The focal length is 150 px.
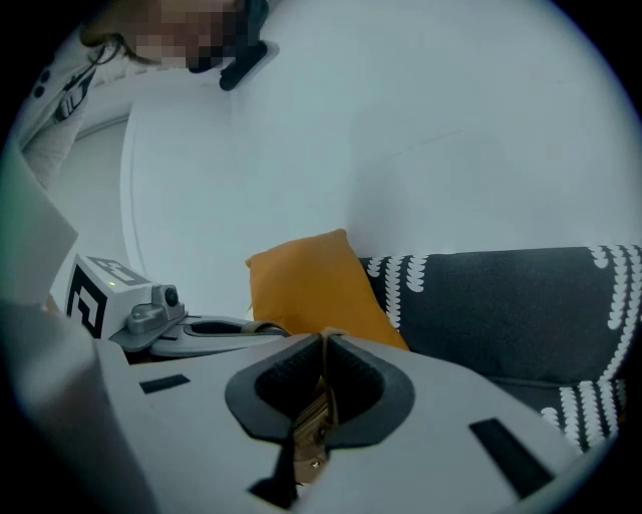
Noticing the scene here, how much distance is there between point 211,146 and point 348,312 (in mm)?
1776

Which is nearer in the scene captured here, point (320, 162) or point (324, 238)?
point (324, 238)

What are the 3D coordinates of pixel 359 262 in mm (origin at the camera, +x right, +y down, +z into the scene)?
(128, 18, 514)

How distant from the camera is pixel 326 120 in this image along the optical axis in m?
0.525

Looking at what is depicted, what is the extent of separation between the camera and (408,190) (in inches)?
15.53

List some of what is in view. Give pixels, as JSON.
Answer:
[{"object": "metal buckle", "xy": [311, 427]}]

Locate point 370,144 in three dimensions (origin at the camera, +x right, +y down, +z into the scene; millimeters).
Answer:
(163, -385, 434)

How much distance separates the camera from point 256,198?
1180 mm

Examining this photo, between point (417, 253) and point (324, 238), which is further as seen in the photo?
point (324, 238)

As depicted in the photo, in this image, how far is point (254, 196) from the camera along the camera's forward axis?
119.9cm

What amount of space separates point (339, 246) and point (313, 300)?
0.217m

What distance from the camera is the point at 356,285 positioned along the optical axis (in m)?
0.413

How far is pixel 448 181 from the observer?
305 mm

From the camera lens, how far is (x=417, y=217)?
397 mm

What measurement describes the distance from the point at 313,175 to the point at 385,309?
2.125 ft

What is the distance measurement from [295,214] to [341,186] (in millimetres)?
362

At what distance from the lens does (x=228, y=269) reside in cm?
118.0

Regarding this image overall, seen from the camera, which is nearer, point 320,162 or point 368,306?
point 368,306
